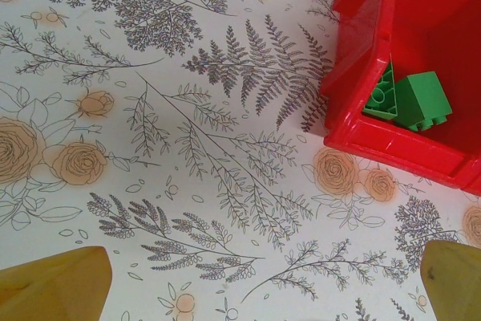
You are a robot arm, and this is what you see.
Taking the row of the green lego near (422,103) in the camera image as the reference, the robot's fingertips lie below it.
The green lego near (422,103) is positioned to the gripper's right.
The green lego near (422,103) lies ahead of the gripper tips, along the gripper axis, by 17 cm.
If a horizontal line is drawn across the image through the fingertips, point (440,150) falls above it.
